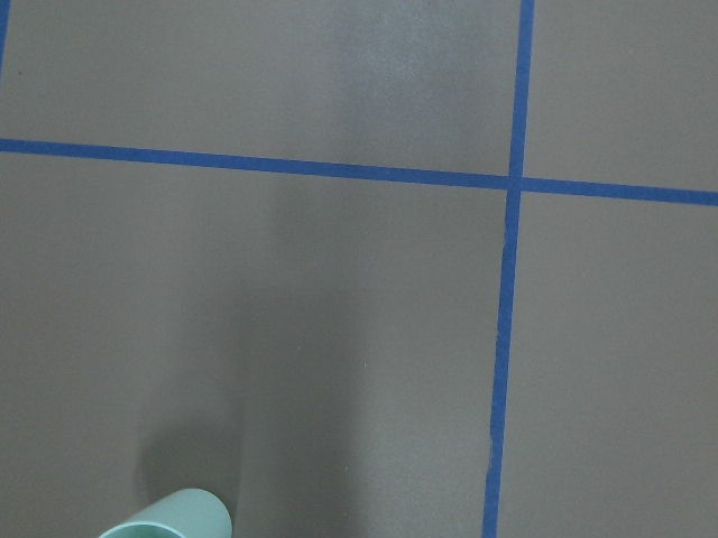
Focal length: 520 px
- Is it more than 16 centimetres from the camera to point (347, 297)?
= Yes.
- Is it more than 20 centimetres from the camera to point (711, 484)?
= Yes.
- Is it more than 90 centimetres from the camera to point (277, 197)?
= No.
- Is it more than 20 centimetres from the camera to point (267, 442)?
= Yes.
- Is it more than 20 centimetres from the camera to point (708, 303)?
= Yes.
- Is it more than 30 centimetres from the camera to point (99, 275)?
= Yes.
